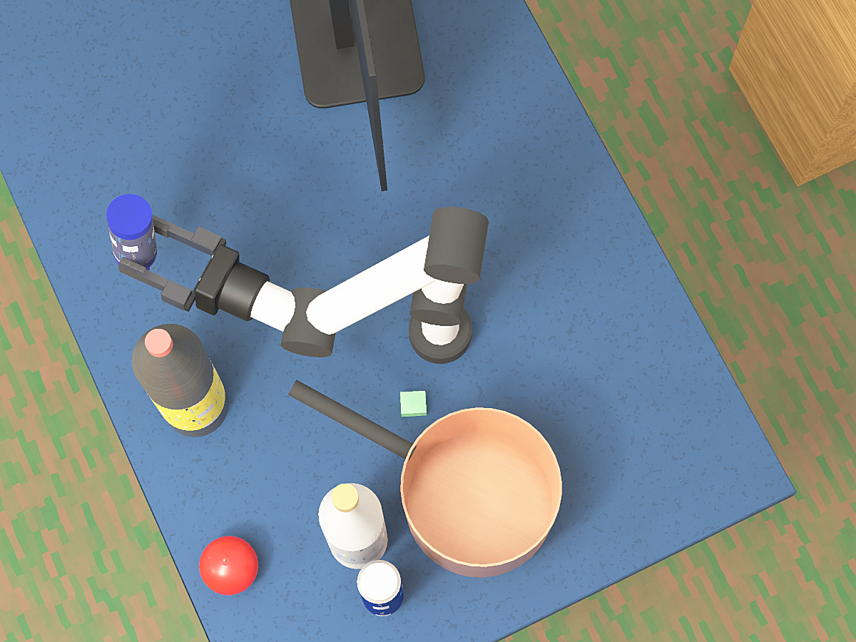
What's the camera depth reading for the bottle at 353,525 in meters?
2.02 m
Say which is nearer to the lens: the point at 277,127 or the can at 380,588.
the can at 380,588
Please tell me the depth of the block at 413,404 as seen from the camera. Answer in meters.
2.27 m
